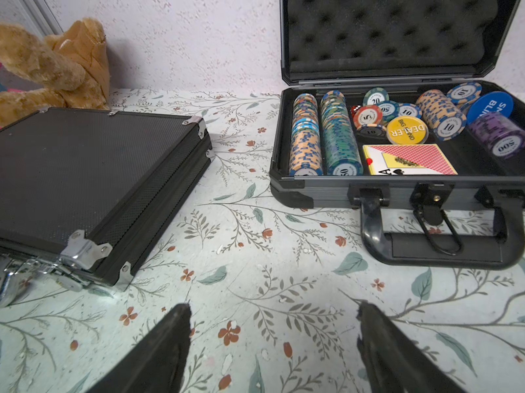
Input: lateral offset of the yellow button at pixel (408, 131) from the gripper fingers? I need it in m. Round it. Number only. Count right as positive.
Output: 0.18
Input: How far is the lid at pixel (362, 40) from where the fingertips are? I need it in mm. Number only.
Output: 398
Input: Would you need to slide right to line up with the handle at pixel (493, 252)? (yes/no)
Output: yes
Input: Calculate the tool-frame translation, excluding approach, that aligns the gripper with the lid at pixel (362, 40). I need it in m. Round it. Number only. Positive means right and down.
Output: (0.13, -0.13)
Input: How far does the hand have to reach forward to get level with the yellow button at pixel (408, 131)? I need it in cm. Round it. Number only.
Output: 24
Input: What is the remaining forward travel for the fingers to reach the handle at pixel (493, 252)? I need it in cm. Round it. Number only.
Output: 9
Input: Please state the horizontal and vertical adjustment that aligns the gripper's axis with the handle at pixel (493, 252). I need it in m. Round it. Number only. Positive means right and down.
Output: (0.19, 0.04)
